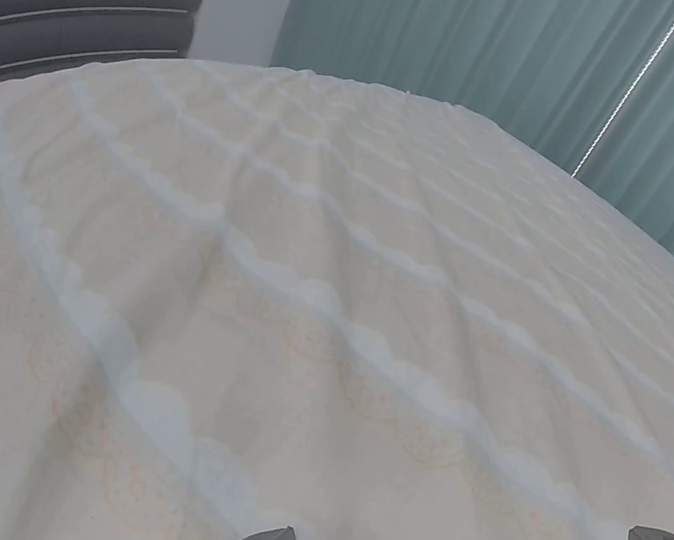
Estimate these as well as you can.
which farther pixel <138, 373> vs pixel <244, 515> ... pixel <138, 373>
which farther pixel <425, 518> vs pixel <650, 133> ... pixel <650, 133>
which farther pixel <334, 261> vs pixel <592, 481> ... pixel <334, 261>
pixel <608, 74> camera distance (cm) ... 102
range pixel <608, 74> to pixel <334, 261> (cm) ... 142
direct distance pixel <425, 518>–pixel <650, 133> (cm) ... 147
